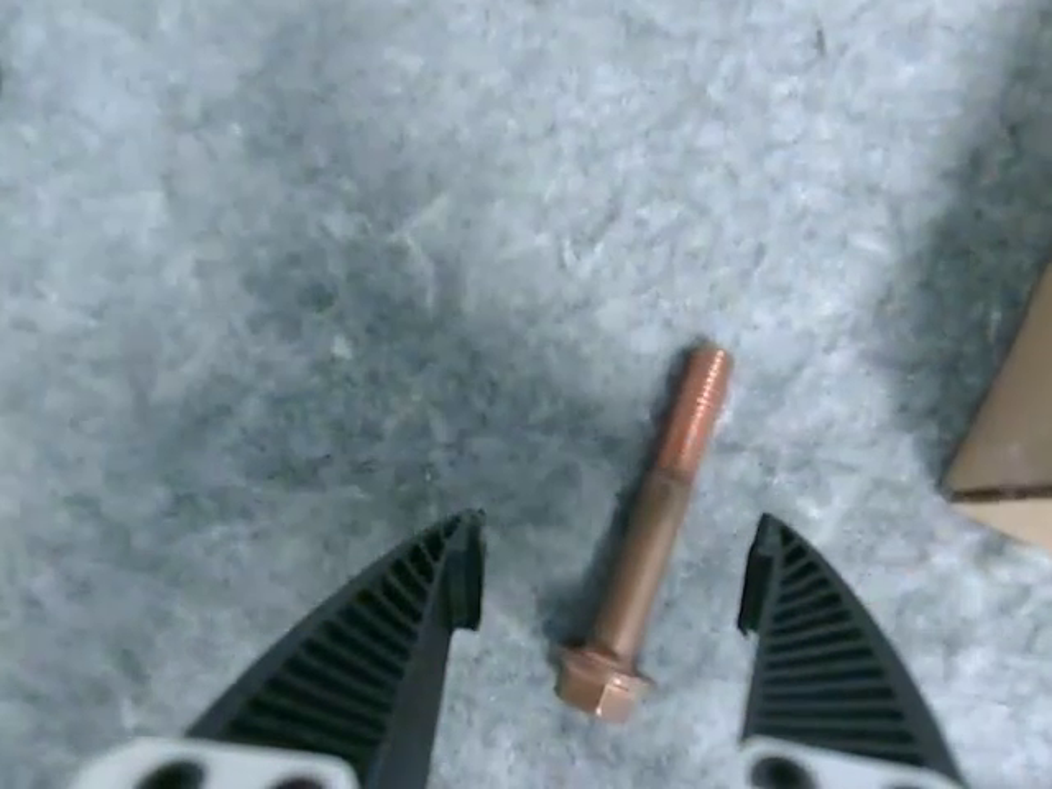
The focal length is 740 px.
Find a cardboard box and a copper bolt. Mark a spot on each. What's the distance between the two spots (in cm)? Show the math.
Cardboard box: pixel (998, 477), depth ~ 13.1 cm
Copper bolt: pixel (600, 682), depth ~ 13.3 cm
Offset across the image ~ 7.9 cm
Depth offset = 13.3 - 13.1 = 0.2 cm
Straight-line distance = sqrt(offset across the image**2 + depth offset**2) = sqrt(7.9**2 + 0.2**2) = 7.9 cm
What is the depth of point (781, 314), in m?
0.154
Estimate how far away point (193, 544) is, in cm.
15.0
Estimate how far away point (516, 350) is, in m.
0.155
